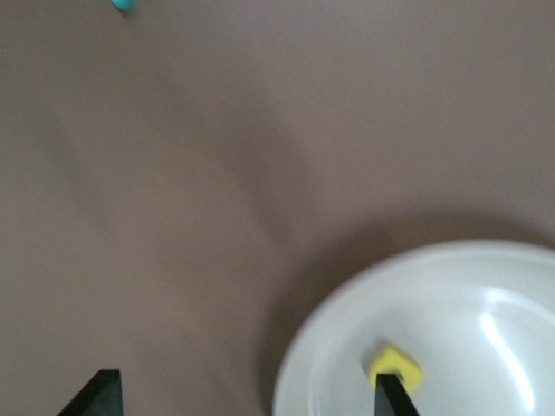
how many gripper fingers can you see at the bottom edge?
two fingers
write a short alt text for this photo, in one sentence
a robot gripper hovers over a small yellow object on a shiny white dish.
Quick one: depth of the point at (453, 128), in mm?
207 mm
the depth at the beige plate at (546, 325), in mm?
213 mm
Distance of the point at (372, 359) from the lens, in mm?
227 mm
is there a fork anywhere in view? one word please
no
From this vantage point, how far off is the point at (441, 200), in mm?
214 mm
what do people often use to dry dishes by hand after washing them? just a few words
a tea towel
